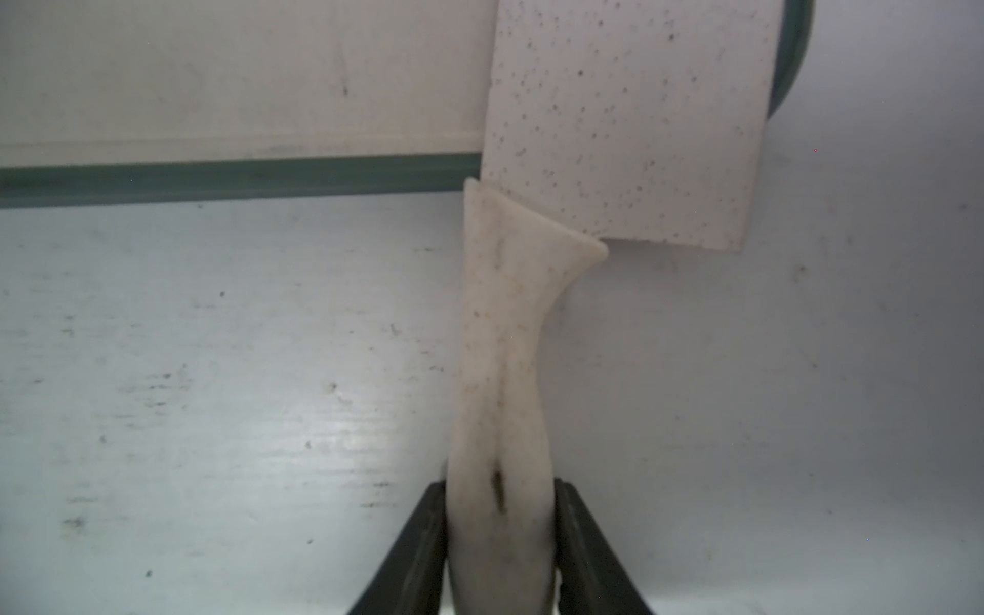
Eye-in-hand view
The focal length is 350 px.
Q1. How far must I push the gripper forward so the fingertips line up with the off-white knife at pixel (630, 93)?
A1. 31 mm

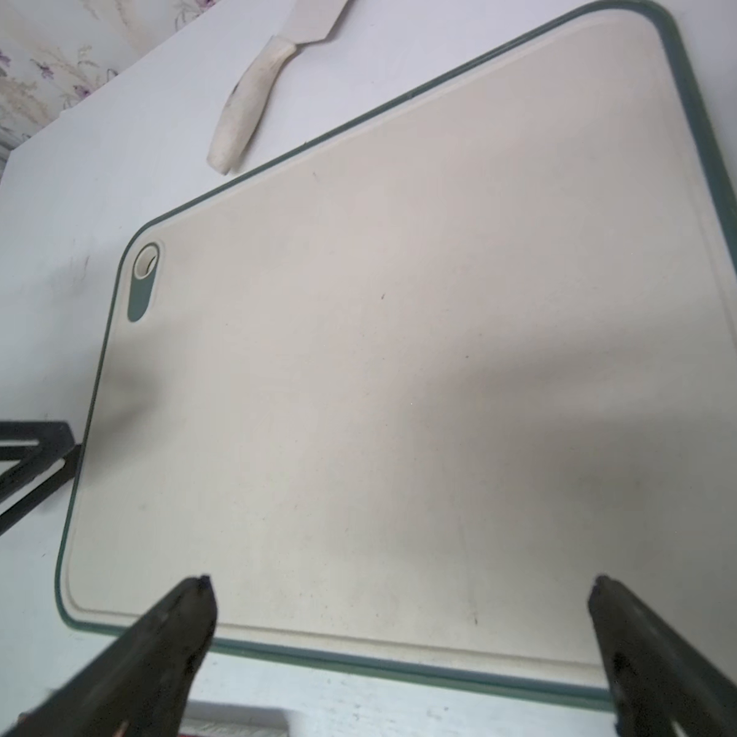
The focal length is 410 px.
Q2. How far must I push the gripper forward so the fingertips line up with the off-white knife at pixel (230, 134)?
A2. 287 mm

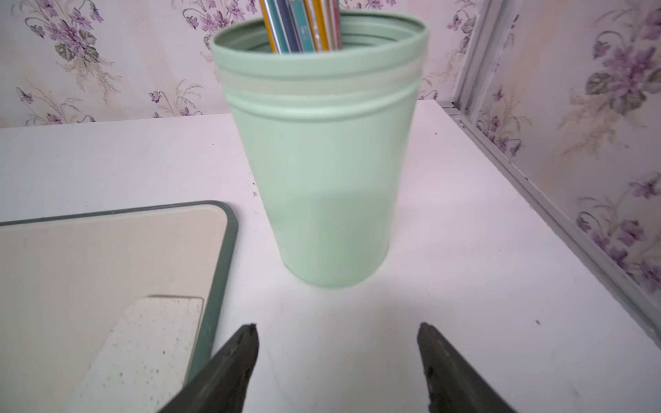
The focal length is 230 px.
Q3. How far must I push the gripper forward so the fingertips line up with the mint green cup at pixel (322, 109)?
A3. 36 mm

